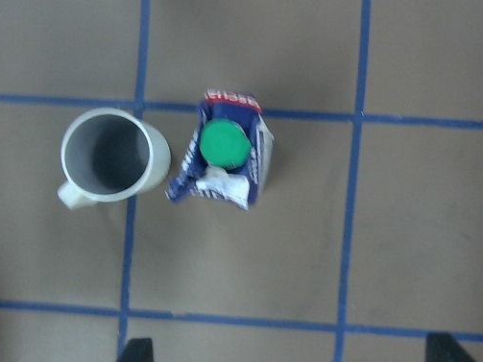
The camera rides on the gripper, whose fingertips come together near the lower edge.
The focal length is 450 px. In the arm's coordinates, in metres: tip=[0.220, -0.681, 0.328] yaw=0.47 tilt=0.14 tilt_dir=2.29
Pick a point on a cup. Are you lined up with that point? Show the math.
Cup: at (115, 157)
Spot straight below the gripper: (277, 244)
Error right in the picture ≈ -0.176 m
Error up in the picture ≈ 0.100 m
Picture right, in the arm's axes = (cos(yaw), sin(yaw)) = (cos(0.47), sin(0.47)) = (0.892, 0.453)
Picture up, in the arm's axes = (-sin(yaw), cos(yaw)) = (-0.453, 0.892)
Move = error right × picture right + error up × picture up = -0.176 × (0.892, 0.453) + 0.100 × (-0.453, 0.892) = (-0.202, 0.009) m
New position = tip + move = (0.220, -0.681) + (-0.202, 0.009) = (0.018, -0.672) m
Length of the move = √((-0.202)² + 0.009²) = 0.202 m
Lined up (within 0.02 m)? 0.202 ≥ 0.02, so no
